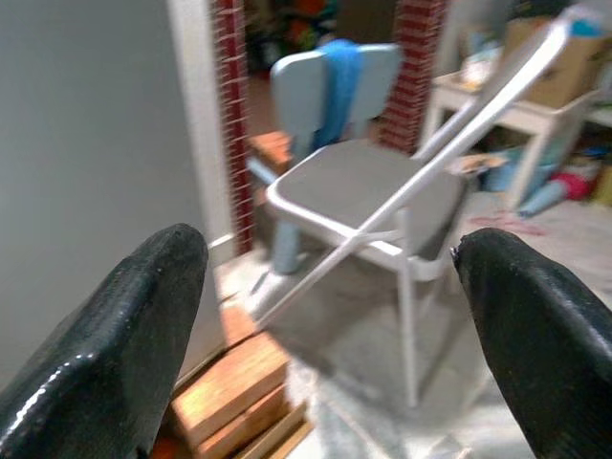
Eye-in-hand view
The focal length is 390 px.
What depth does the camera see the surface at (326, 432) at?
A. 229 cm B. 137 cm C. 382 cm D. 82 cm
D.
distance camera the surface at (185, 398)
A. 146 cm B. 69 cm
B.
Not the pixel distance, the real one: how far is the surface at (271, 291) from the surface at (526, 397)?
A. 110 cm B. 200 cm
A.
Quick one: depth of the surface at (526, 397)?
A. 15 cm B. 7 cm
B.
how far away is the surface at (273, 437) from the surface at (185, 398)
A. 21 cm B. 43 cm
A.
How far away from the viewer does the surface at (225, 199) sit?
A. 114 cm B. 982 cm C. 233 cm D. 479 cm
A.
